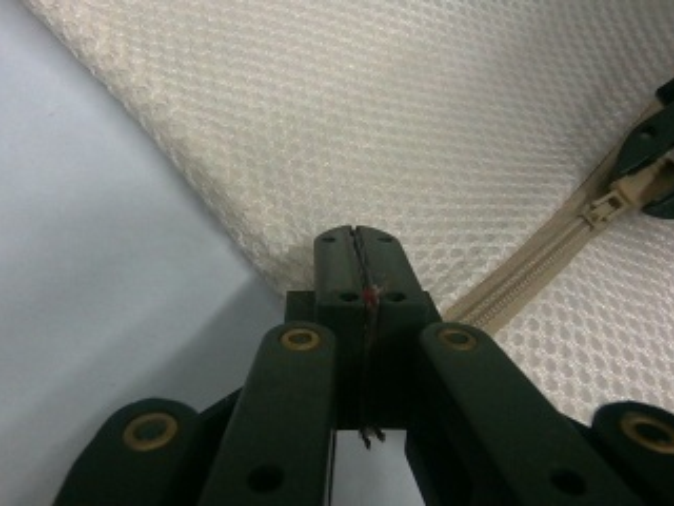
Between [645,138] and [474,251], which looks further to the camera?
[645,138]

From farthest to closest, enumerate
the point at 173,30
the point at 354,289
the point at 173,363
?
the point at 173,30, the point at 173,363, the point at 354,289

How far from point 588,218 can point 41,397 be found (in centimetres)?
14.2

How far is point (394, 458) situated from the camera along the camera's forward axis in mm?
102

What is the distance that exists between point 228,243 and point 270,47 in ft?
0.194

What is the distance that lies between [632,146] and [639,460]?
0.111 metres

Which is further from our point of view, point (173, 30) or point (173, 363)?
point (173, 30)

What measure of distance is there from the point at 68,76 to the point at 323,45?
0.229 feet

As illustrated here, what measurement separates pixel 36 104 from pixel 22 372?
66 millimetres

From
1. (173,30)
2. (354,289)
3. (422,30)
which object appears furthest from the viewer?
(422,30)

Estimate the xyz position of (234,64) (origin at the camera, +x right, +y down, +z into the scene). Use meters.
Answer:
(-0.028, -0.052, 0.124)

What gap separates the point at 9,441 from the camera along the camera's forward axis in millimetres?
87

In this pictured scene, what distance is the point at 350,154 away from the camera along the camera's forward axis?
123mm

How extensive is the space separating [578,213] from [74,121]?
136 millimetres

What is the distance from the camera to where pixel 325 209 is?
0.116 m

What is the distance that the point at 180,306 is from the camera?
103 mm

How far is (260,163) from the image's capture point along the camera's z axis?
4.56 inches

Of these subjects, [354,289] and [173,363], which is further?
[173,363]

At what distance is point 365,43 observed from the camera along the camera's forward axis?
0.448 ft

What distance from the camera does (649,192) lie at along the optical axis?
13.5 cm

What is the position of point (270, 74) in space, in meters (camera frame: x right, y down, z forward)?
(-0.019, -0.049, 0.126)

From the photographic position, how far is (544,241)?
0.118m

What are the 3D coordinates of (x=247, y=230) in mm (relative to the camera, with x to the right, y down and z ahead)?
(-22, -5, 109)
